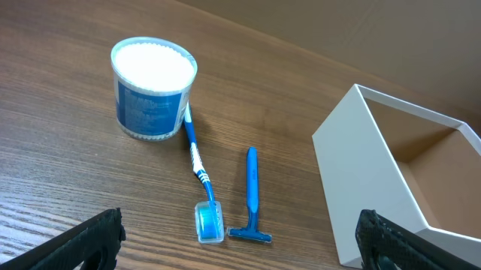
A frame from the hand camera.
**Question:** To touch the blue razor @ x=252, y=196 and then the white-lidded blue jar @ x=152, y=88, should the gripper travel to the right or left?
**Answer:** left

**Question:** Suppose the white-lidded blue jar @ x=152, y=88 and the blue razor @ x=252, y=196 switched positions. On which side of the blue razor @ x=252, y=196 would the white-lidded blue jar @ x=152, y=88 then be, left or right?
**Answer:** right

